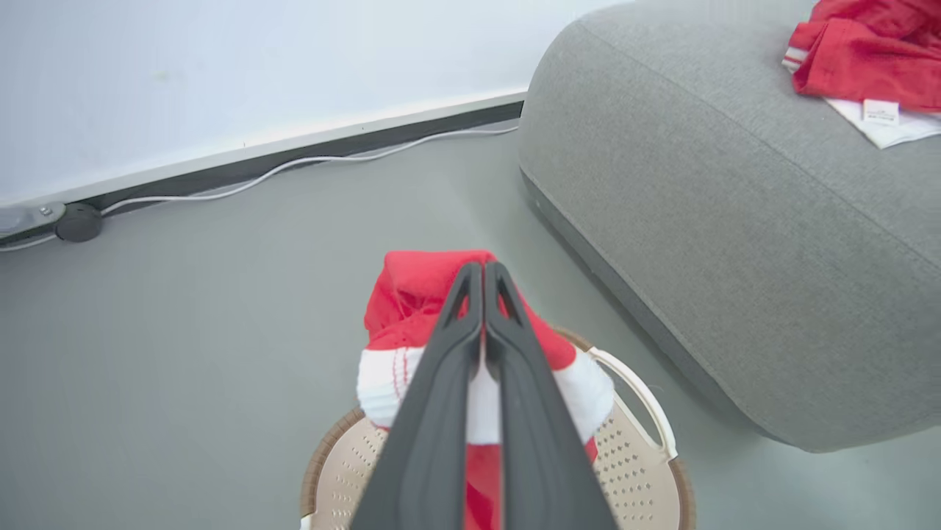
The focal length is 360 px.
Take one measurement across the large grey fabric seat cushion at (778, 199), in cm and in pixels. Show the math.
Physical span ≈ 28.0 cm
Opposite edges: (646, 327), (853, 128)
Span in pixels = √((853 - 646)² + (327 - 128)²) = 287 px
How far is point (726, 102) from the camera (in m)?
0.320
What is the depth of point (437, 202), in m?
0.660
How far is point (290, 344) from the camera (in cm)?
48.4
